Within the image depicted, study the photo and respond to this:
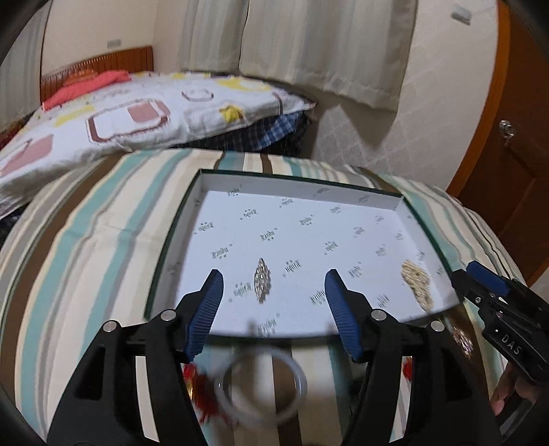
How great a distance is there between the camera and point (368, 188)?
1.028ft

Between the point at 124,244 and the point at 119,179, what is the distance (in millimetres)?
161

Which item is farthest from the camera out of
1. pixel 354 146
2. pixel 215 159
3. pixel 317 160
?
pixel 317 160

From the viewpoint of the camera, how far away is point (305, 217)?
0.282 m

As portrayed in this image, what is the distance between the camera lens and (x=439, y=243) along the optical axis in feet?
0.951

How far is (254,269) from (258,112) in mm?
667

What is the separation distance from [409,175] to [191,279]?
926mm

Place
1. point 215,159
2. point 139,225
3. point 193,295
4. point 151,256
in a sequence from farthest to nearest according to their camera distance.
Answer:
1. point 215,159
2. point 139,225
3. point 151,256
4. point 193,295

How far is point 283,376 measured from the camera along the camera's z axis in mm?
135

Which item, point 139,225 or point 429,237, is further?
point 429,237

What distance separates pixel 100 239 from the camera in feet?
0.628

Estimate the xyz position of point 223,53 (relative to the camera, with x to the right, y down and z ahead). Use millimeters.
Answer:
(-300, -977, 915)

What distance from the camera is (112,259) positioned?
0.590 ft

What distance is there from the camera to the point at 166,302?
15.9cm

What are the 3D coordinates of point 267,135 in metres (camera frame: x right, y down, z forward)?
(-0.029, -0.336, 0.784)

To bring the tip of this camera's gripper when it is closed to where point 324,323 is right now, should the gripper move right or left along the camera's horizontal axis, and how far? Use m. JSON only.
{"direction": "right", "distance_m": 0.046}

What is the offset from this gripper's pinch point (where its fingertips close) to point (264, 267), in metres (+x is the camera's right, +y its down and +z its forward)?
(-0.010, 0.011, 0.076)

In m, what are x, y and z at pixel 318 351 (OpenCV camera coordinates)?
(0.037, 0.113, 0.155)

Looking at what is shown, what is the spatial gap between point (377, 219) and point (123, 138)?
58.6cm

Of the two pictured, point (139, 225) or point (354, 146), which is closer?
point (139, 225)

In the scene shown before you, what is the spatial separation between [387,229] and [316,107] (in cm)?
83.2

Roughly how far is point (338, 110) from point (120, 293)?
1001 mm

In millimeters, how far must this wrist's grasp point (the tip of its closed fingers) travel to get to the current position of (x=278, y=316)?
67

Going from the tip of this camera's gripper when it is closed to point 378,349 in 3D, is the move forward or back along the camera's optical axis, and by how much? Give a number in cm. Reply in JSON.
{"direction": "back", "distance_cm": 7.4}

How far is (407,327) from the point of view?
0.067m

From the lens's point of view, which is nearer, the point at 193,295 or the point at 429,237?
the point at 193,295

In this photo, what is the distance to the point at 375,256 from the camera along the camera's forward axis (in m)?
0.247
